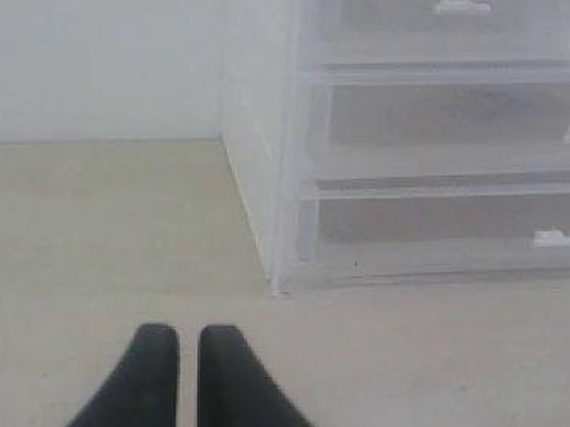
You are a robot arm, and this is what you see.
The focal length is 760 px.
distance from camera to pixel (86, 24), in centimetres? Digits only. 61.2
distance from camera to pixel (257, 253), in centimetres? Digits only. 52.8
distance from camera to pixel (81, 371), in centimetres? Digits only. 40.6
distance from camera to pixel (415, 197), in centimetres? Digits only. 48.5
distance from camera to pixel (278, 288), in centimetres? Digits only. 48.9
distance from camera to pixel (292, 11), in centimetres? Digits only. 41.4
